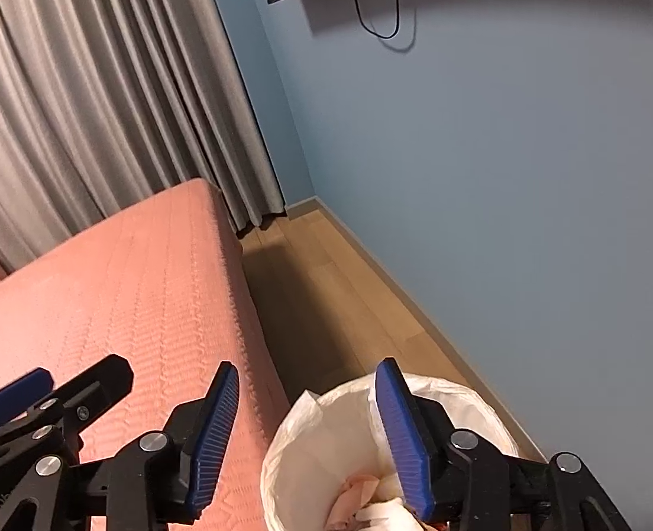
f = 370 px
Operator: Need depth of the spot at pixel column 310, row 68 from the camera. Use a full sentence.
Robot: The spot at pixel column 310, row 68 lies at roughly 43.4 inches from the camera.
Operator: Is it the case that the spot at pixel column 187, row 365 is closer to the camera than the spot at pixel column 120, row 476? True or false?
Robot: false
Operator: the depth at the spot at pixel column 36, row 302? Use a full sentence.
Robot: The spot at pixel column 36, row 302 has a depth from the camera of 32.4 inches.
